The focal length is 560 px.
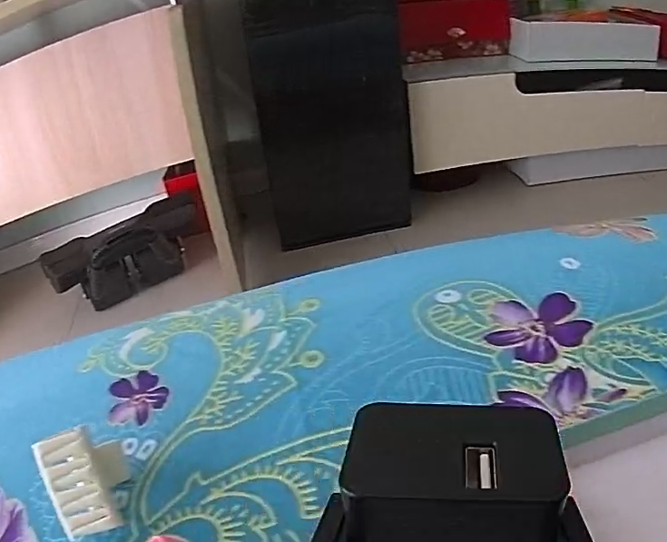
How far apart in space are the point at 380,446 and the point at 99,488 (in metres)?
0.193

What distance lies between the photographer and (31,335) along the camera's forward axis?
48.82 inches

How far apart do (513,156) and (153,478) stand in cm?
125.3

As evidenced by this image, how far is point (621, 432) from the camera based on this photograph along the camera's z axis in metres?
0.227

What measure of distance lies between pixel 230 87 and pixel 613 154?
106.5cm

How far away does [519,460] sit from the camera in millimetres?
93

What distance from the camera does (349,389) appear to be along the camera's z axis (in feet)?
0.990

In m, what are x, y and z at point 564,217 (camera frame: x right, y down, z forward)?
(0.562, -0.145, 1.295)

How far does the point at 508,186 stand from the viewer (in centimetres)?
147.1

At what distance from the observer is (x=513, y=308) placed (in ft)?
1.098

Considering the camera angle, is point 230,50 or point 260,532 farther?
point 230,50

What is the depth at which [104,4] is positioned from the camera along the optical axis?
1.302 meters

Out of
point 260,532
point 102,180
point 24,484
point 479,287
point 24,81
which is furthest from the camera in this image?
point 102,180

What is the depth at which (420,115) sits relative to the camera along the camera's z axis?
1.246m

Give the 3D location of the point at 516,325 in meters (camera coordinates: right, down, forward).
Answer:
(0.110, 0.032, 0.321)

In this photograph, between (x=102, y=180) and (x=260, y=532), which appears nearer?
(x=260, y=532)

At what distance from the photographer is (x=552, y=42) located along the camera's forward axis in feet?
4.090

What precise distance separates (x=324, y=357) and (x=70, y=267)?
41.19 inches

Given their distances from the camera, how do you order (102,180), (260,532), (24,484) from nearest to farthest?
(260,532), (24,484), (102,180)

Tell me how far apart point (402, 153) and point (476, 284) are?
3.092 feet

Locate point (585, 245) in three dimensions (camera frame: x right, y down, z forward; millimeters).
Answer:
(181, -22, 376)

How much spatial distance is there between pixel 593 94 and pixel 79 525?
4.618 ft

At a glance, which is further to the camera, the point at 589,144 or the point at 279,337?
the point at 589,144
